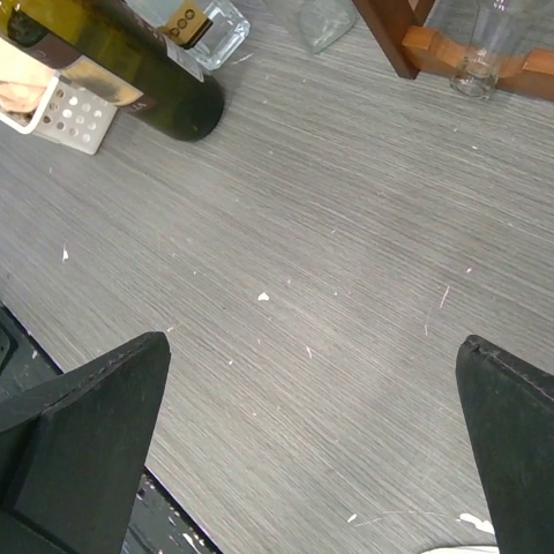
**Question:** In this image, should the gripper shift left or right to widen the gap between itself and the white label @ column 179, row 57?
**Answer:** right

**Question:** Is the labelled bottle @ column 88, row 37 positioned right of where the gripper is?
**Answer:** nope

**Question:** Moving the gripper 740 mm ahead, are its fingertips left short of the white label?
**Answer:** nope

